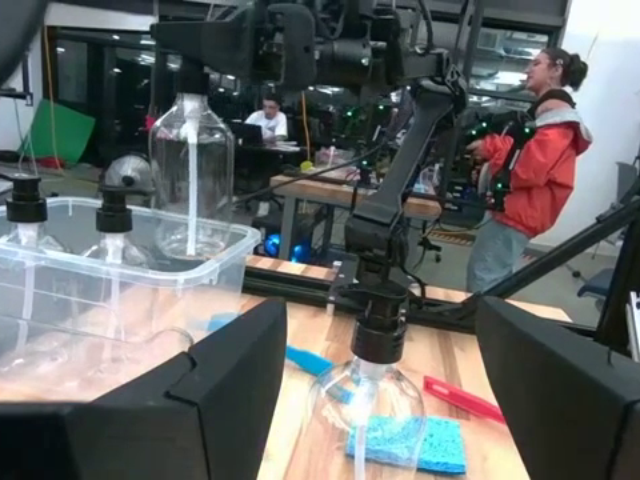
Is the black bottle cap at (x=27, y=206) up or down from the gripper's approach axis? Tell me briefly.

Shift down.

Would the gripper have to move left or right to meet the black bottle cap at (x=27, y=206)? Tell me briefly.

Left!

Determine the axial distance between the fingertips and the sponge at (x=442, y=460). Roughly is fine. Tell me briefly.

180 millimetres more.

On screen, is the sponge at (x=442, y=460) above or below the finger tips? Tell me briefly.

In the image, the sponge at (x=442, y=460) is below the finger tips.

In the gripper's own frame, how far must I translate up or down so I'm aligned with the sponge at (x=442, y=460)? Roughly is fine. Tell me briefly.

It's 239 millimetres down.

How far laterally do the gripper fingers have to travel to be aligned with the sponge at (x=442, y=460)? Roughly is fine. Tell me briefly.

70 millimetres to the right, roughly.

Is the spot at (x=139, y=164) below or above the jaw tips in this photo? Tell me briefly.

The spot at (x=139, y=164) appears above the jaw tips in the photo.

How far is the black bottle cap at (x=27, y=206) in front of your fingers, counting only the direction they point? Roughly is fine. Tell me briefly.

Close to 246 millimetres.

